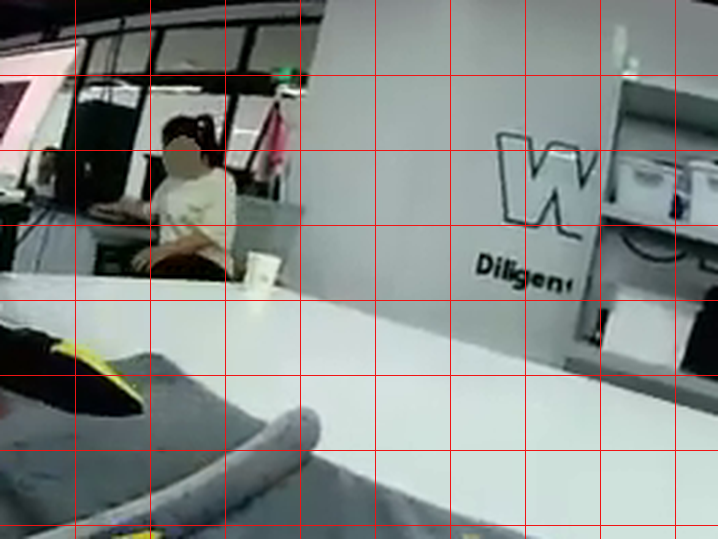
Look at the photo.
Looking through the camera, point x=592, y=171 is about 2.65 m away.
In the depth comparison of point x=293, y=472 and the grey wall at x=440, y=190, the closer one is point x=293, y=472.
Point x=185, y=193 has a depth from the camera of 2.25 m.
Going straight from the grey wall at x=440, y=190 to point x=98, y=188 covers 1.80 m.
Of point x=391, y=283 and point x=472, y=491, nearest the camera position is point x=472, y=491.
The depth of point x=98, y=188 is 2.79 m.
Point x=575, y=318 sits 2.12 m from the camera.
